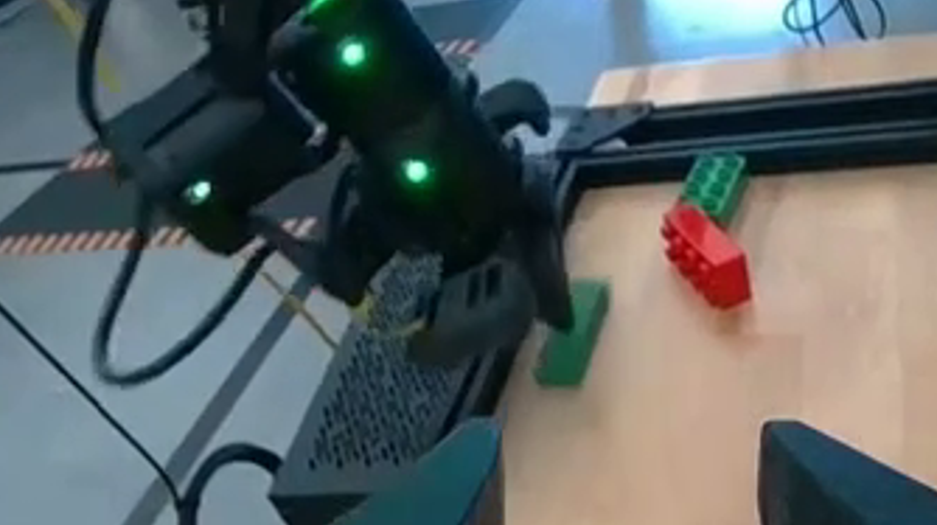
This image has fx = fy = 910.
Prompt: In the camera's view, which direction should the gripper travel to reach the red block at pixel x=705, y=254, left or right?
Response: right

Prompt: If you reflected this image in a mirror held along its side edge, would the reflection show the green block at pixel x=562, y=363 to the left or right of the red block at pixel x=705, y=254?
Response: right

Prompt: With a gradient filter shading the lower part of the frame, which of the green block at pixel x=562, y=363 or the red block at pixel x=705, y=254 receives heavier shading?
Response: the green block

